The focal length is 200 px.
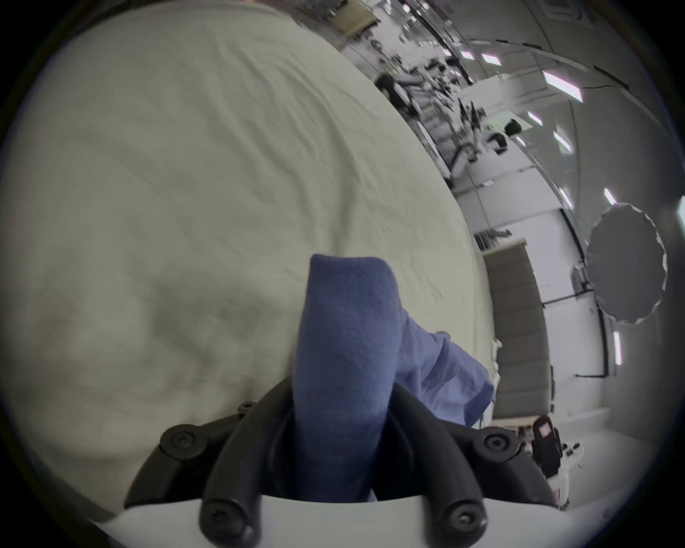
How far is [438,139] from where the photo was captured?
3951 millimetres

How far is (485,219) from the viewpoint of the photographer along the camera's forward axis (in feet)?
8.287

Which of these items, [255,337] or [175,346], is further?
[255,337]

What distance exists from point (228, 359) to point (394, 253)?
9.17 inches

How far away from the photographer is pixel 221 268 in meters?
0.115

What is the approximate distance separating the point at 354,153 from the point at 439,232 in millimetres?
331

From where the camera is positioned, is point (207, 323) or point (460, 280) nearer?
point (207, 323)

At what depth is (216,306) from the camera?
4.24 inches

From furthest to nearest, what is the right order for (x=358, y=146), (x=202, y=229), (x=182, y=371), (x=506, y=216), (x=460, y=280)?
(x=506, y=216) → (x=460, y=280) → (x=358, y=146) → (x=202, y=229) → (x=182, y=371)

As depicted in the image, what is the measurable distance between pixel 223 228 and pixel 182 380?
0.100m

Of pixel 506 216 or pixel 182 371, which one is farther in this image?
pixel 506 216

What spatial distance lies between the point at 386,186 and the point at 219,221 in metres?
0.279

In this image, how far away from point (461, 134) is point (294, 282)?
13.086 ft

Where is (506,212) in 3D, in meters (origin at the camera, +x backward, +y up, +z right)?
(-2.274, 0.931, 2.416)

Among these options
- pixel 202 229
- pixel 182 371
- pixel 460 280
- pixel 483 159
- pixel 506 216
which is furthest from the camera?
pixel 483 159

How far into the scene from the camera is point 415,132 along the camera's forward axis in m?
1.189

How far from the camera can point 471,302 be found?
1.978 ft

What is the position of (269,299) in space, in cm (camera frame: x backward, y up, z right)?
(-13.4, -1.7, -5.1)

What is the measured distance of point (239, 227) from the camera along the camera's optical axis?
0.423ft

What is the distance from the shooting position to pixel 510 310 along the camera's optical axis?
967mm

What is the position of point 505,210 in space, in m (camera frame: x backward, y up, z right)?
(-2.287, 0.964, 2.428)

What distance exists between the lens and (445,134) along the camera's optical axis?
12.284ft

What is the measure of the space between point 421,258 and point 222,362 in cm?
33.1
